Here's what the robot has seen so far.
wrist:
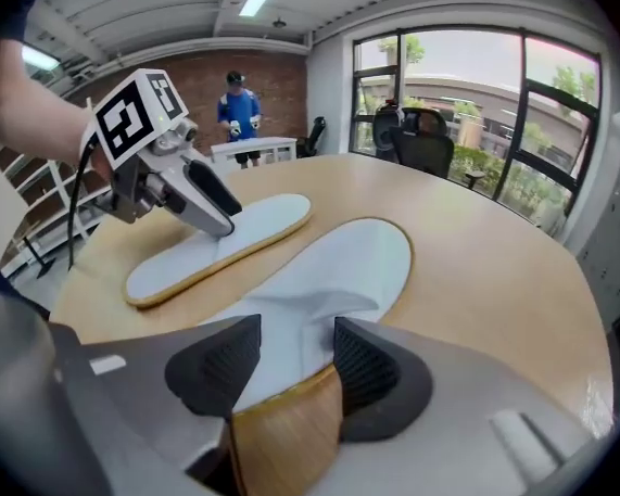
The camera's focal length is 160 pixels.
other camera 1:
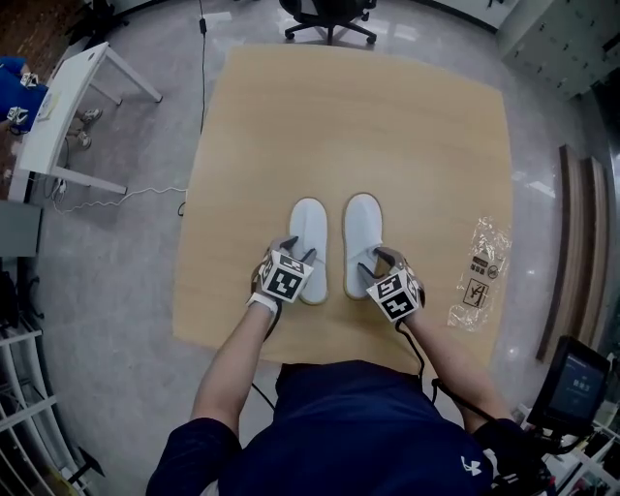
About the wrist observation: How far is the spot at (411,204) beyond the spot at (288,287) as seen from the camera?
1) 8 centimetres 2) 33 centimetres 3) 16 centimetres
3
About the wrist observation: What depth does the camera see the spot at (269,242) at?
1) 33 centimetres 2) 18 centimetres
2
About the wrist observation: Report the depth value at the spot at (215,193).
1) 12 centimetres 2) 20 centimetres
2
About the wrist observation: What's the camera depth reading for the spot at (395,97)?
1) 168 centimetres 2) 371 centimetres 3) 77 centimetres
1
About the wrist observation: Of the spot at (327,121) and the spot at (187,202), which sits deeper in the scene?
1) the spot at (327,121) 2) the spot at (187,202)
1
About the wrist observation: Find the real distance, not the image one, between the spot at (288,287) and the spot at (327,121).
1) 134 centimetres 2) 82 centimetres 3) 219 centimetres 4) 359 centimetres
4
